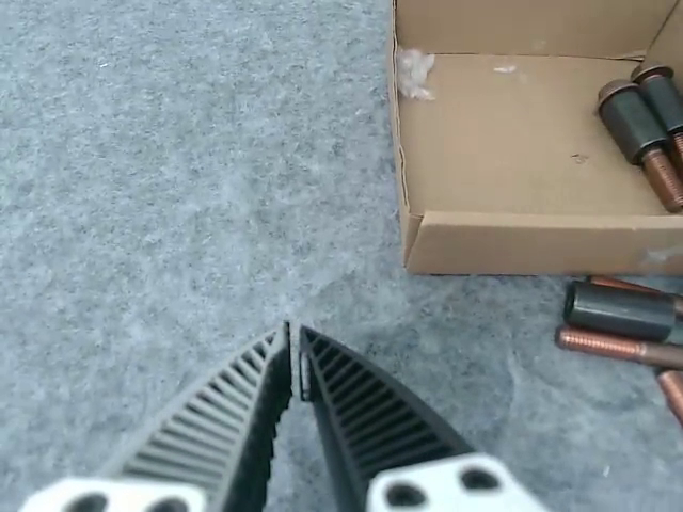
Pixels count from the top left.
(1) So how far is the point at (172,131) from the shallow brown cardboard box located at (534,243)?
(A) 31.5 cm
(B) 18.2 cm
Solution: (B)
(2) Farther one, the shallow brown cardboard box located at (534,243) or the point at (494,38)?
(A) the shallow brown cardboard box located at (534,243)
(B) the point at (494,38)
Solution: (B)
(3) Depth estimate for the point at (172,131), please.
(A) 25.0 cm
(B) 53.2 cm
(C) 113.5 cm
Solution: (A)
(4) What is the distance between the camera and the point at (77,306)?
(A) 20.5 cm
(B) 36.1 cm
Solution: (A)
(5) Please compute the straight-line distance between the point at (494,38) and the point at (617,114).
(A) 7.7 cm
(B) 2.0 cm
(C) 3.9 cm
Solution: (A)
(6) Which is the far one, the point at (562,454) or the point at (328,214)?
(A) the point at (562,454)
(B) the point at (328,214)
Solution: (B)
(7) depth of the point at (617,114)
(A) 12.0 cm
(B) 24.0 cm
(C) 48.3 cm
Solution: (B)
